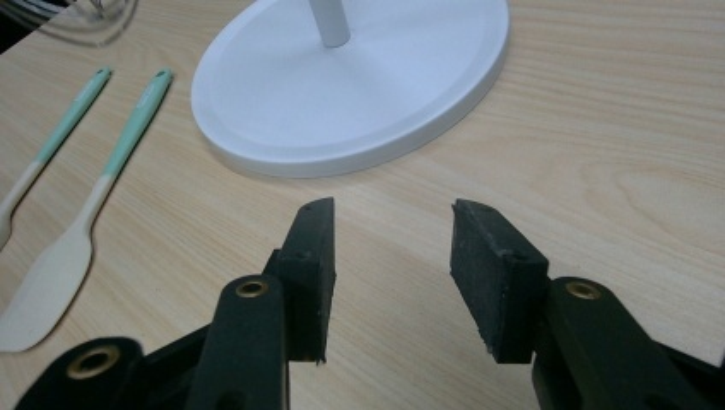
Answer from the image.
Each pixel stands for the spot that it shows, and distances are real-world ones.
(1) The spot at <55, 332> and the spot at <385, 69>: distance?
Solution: 22.1 cm
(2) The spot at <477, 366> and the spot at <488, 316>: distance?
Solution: 6.2 cm
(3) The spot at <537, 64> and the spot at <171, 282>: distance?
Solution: 22.2 cm
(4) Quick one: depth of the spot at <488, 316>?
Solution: 7.9 cm
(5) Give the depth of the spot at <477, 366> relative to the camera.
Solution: 13.0 cm
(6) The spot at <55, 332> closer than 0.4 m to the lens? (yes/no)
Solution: yes
